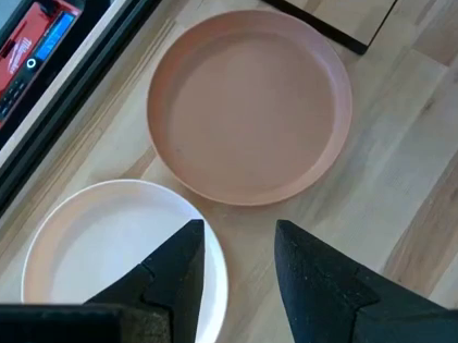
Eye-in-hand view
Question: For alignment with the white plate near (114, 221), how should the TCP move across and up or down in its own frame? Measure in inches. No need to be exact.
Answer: 4 left / 4 down

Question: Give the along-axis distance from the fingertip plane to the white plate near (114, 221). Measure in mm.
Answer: 205

